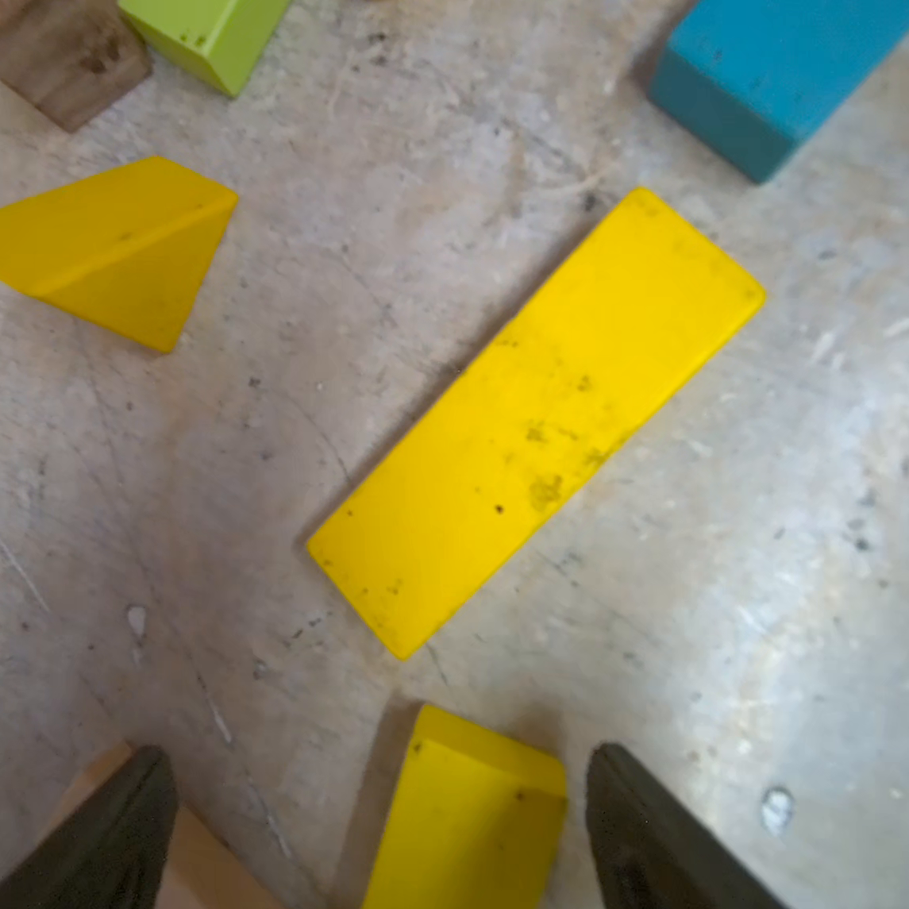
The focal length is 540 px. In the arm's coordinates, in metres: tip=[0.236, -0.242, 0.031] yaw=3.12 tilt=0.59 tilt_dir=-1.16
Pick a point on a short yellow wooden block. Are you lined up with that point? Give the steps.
Short yellow wooden block: at (469, 826)
Going straight down, the gripper lands at: (403, 723)
Gap right in the picture ≈ 0.015 m
Gap up in the picture ≈ -0.011 m
Picture right, in the arm's axes = (cos(yaw), sin(yaw)) = (cos(3.12), sin(3.12)) = (-1.000, 0.022)
Picture up, in the arm's axes = (-sin(yaw), cos(yaw)) = (-0.022, -1.000)
Move = gap right * picture right + gap up * picture up = 0.015 * (-1.000, 0.022) + (-0.011) * (-0.022, -1.000) = (-0.015, 0.011) m
New position = tip + move = (0.236, -0.242) + (-0.015, 0.011) = (0.221, -0.231) m
Distance to move = sqrt((-0.015)^2 + 0.011^2) = 0.019 m
Lined up (within 0.02 m)? 0.019 < 0.02, so yes
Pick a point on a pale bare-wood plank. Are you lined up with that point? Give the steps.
Pale bare-wood plank: at (198, 876)
Going straight down, the gripper lands at: (403, 723)
Gap right in the picture ≈ -0.044 m
Gap up in the picture ≈ -0.031 m
Picture right, in the arm's axes = (cos(yaw), sin(yaw)) = (cos(3.12), sin(3.12)) = (-1.000, 0.022)
Picture up, in the arm's axes = (-sin(yaw), cos(yaw)) = (-0.022, -1.000)
Move = gap right * picture right + gap up * picture up = -0.044 * (-1.000, 0.022) + (-0.031) * (-0.022, -1.000) = (0.045, 0.030) m
New position = tip + move = (0.236, -0.242) + (0.045, 0.030) = (0.281, -0.212) m
Distance to move = sqrt(0.045^2 + 0.030^2) = 0.054 m
Lined up (within 0.02 m)? 0.054 >= 0.02, so no
